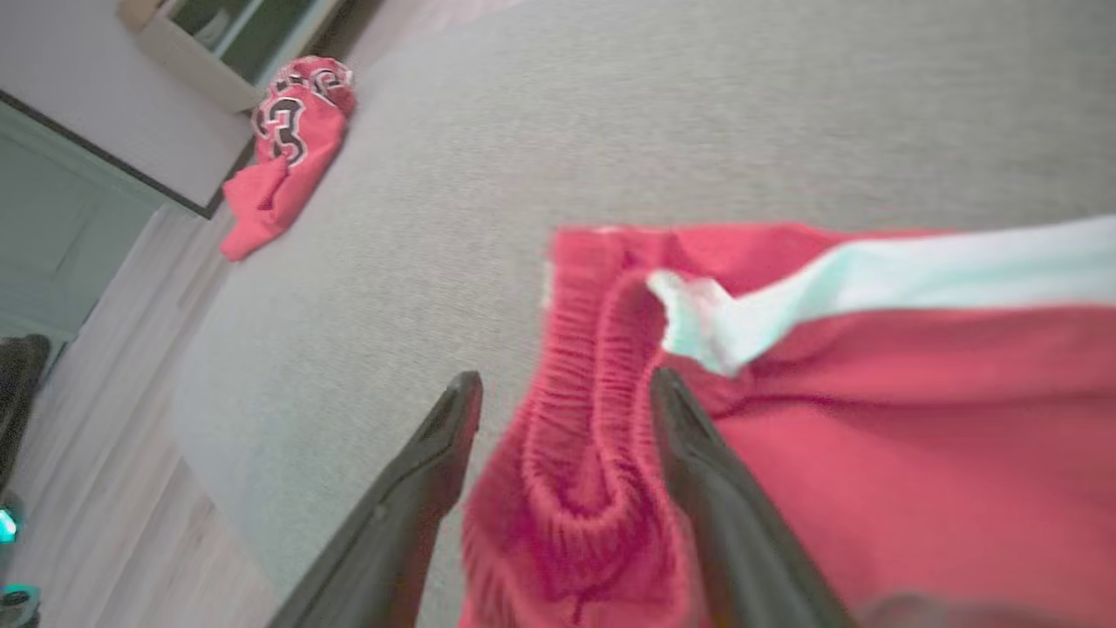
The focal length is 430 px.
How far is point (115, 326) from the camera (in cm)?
193.6
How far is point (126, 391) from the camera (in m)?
1.55
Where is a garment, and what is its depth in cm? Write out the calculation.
Pixel: (300, 116)
Opposite edges: (228, 258), (334, 59)
Span in the image = √((334 - 228)² + (258 - 59)²) = 225 px
Real span ≈ 22.4 cm
Depth = focal length × real span / span in the image = 430 × 22.4 / 225 = 42.8 cm
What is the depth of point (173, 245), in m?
1.93
